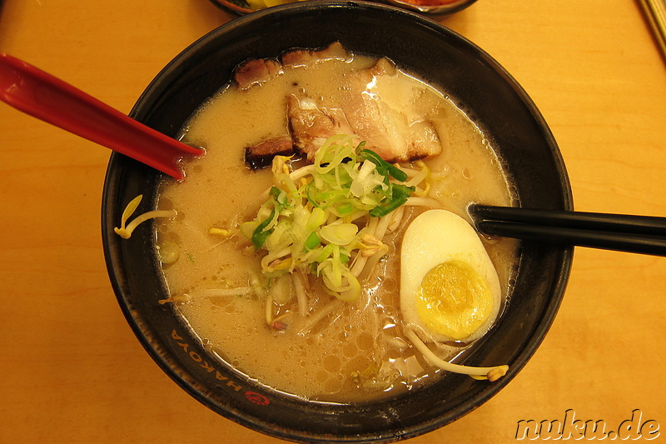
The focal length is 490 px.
Question: What's the distance from my viewpoint to the soft boiled egg?
Answer: About 20.4 centimetres.

Question: What's the distance from my viewpoint to the chashu pork near (365, 120)?
Answer: About 22.9 centimetres.

Question: What's the distance from my viewpoint to the egg yolk?
Answer: About 20.4 centimetres.

Question: What's the distance from my viewpoint to the point at (2, 70)?
Answer: About 14.2 centimetres.

Question: What's the distance from my viewpoint to the egg white?
Answer: About 20.7 centimetres.

Question: What's the distance from my viewpoint to the point at (228, 84)?
Answer: About 23.1 centimetres.

Question: distance from the soft boiled egg near (447, 279) to the egg white near (437, 251)?
Answer: Roughly 1.2 centimetres.

Question: From the camera, how far is the point at (483, 187)?
Answer: Around 23.0 centimetres.

